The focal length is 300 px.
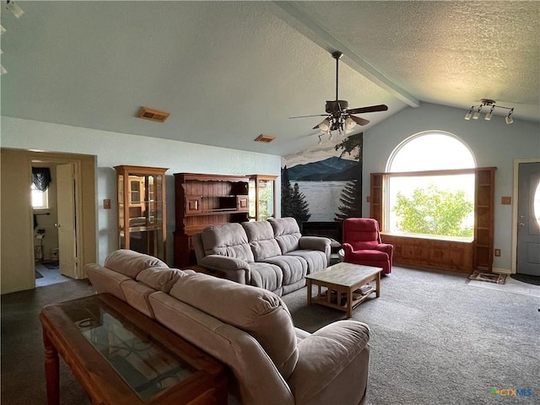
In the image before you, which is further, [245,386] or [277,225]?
[277,225]

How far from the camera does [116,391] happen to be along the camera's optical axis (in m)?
1.13

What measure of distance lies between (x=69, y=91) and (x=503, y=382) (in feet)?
16.5

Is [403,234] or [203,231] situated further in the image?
[403,234]

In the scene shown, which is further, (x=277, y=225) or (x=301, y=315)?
(x=277, y=225)

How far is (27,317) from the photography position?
3488 millimetres

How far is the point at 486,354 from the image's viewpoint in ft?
8.77

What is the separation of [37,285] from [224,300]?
480 cm

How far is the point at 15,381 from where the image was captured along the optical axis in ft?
7.64

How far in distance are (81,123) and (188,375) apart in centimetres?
411

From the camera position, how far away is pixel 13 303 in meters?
3.92

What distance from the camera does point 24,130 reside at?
375 cm

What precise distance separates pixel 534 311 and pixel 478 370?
1903 mm

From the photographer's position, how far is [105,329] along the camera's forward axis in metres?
1.67

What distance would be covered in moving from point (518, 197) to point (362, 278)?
363cm

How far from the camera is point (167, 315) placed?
1565 mm

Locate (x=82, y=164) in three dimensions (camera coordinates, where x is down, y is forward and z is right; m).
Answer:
(-0.63, 5.05, -3.15)

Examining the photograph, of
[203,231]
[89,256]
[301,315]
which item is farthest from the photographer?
[89,256]

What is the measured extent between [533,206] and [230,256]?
510 cm

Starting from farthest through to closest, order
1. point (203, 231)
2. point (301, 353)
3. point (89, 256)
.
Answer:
1. point (89, 256)
2. point (203, 231)
3. point (301, 353)

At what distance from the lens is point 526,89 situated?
10.8 ft

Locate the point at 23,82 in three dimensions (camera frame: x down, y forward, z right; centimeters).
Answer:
(-127, 318, -261)

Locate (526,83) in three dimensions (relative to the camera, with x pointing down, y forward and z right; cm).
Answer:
(-121, 308, 263)
